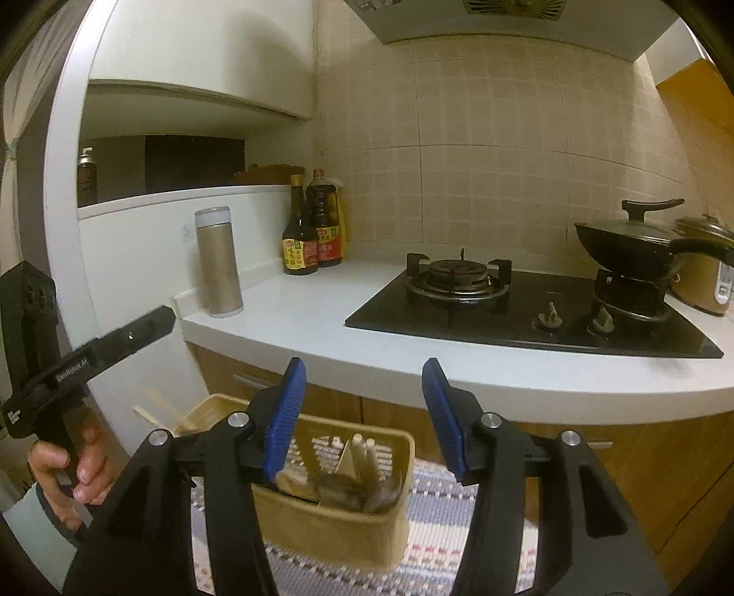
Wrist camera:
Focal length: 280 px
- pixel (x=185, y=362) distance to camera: 0.508 metres
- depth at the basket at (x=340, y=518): 0.121 metres
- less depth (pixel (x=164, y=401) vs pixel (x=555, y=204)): pixel (x=164, y=401)
